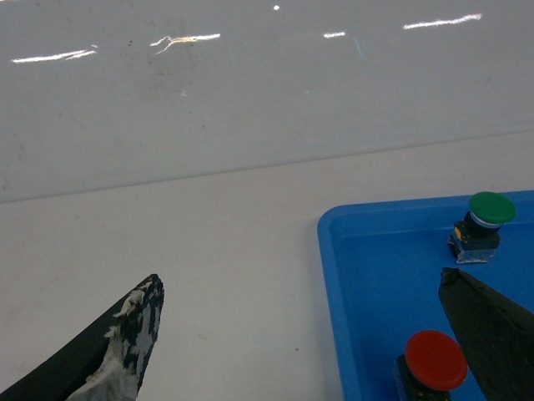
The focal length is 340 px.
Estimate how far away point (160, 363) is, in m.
0.30
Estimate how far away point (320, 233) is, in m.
0.35
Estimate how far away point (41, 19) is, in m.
0.39
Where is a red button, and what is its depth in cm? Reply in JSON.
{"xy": [436, 361], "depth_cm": 21.6}
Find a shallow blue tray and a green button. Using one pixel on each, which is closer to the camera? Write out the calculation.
Shallow blue tray: at (385, 251), depth ≈ 36.6 cm
Green button: at (492, 208), depth ≈ 29.9 cm
Compare the depths: 29.9 < 36.6
Closer to the camera: green button
